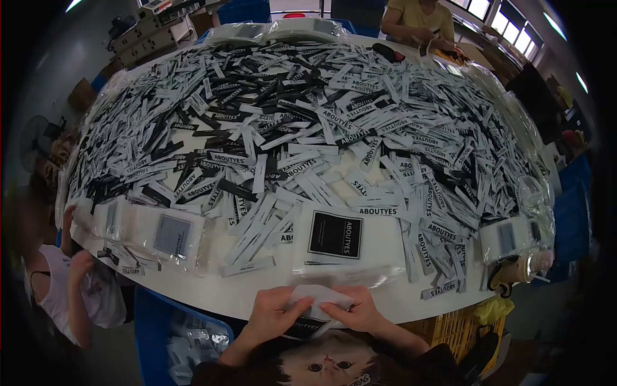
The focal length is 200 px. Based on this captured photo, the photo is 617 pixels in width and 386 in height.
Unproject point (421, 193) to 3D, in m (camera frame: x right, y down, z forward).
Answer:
(0.290, 0.004, 0.433)

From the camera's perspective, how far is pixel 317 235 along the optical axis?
0.375m

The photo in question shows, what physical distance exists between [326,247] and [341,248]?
0.104 feet

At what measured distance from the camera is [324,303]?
0.869 feet

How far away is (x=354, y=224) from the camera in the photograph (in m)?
0.395

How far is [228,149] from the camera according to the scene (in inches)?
18.76

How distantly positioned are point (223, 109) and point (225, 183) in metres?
0.282

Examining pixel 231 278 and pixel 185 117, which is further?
pixel 185 117

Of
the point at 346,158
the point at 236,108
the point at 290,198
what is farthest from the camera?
the point at 236,108

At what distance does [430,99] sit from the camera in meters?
0.490

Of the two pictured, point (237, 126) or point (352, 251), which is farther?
point (237, 126)

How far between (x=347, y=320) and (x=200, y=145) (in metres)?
0.550

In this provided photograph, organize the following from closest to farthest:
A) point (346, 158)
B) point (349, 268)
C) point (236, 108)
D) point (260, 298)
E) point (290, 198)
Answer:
point (260, 298) < point (349, 268) < point (290, 198) < point (346, 158) < point (236, 108)

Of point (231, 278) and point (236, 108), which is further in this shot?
point (236, 108)

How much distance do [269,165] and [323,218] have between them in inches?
6.72

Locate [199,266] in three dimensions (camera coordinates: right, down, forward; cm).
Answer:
(-22.2, 15.5, 35.1)

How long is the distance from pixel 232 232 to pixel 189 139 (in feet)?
1.090

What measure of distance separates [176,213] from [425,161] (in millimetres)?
642

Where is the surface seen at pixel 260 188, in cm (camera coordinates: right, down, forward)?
(-9.4, -0.7, 40.4)

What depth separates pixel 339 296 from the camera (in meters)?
0.261

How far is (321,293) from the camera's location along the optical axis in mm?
261

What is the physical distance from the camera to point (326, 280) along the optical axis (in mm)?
357

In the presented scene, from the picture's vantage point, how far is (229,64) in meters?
0.628
